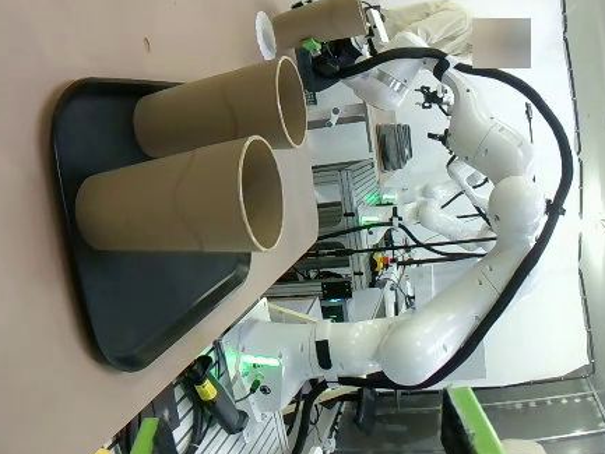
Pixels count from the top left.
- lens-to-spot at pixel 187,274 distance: 581 mm
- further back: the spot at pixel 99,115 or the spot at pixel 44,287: the spot at pixel 99,115
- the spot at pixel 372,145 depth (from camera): 2228 mm
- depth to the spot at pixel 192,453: 764 mm
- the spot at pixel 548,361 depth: 3637 mm
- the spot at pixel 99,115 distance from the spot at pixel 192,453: 581 mm
